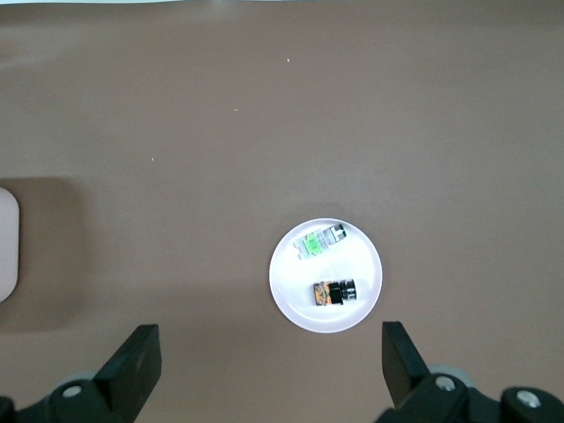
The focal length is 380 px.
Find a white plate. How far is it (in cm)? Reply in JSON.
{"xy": [294, 293], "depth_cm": 62.8}
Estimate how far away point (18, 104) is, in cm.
66.1
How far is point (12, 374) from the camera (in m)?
0.61
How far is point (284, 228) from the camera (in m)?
0.64
